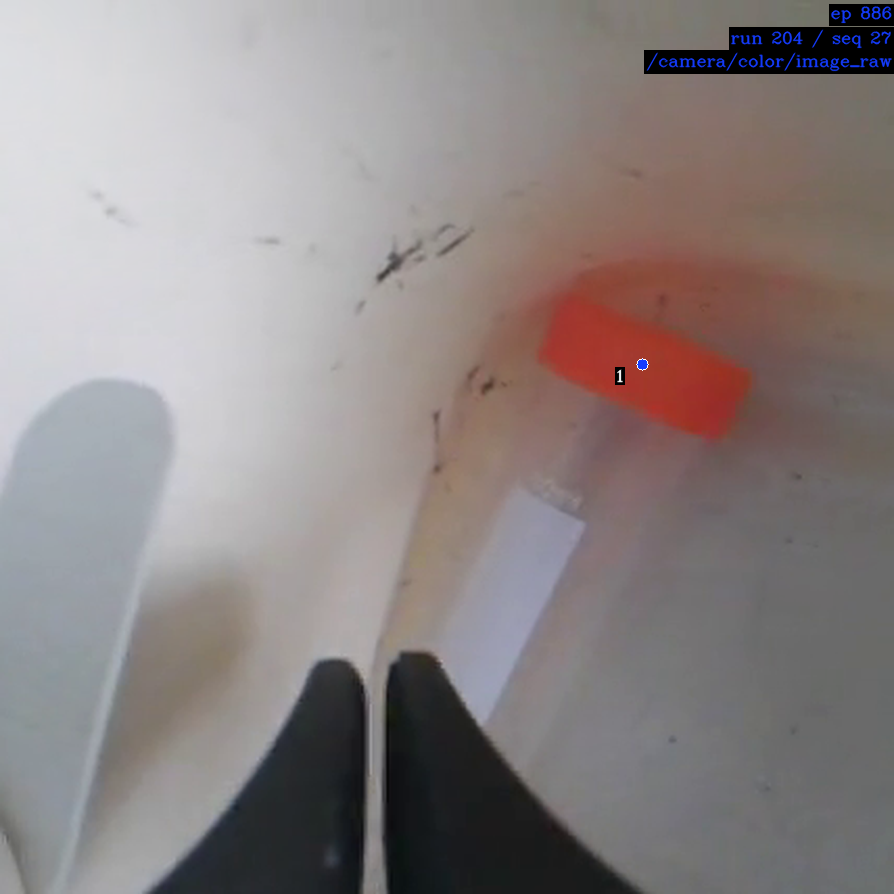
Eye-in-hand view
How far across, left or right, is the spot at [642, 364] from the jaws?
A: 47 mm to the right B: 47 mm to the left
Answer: A: 47 mm to the right
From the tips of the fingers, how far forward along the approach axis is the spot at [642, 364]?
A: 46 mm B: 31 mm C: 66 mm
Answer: C: 66 mm
